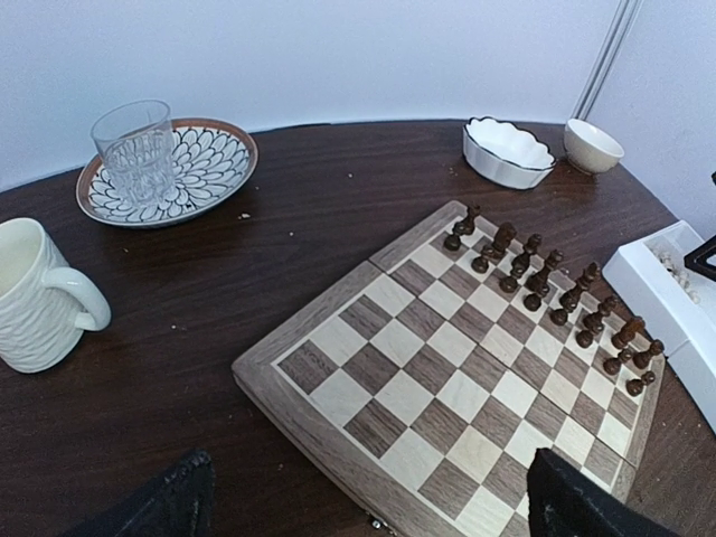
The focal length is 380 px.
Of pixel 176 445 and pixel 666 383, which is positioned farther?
pixel 666 383

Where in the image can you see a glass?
(137, 151)

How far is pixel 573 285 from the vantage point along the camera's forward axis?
34.2 centimetres

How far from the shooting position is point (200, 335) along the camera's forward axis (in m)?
0.275

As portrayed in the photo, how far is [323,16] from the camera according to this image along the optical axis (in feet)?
1.372

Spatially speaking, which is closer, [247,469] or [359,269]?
[247,469]

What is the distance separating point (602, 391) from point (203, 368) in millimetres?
320

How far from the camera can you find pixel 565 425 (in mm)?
241

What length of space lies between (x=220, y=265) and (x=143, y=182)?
4.89 inches

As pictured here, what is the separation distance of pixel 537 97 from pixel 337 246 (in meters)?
0.614

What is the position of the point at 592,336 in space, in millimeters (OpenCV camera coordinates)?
(194, 49, 284)

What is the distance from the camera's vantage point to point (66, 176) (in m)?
0.376

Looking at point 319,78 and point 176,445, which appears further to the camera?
point 319,78

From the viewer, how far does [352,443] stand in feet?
0.715

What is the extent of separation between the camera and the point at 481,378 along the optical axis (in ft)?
0.851

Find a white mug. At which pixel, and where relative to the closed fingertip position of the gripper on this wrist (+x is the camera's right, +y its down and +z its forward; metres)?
(39, 293), offset (-0.232, -0.043, 0.102)

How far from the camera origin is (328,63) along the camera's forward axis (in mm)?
475

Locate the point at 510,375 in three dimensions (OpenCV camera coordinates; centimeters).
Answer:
(10.7, 7.2, 26.4)

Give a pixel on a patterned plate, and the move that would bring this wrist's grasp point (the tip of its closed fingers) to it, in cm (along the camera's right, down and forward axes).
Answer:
(214, 168), offset (-17.9, -18.1, 30.5)

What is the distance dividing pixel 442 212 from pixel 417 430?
229 millimetres
